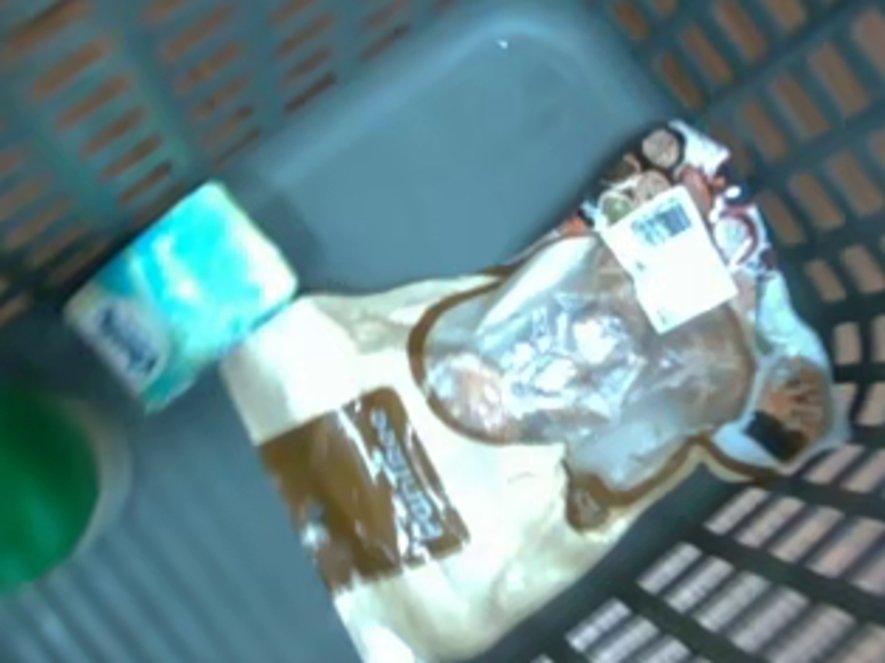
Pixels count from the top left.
What's the actual width across the brown label at (379, 523)?
about 58 millimetres
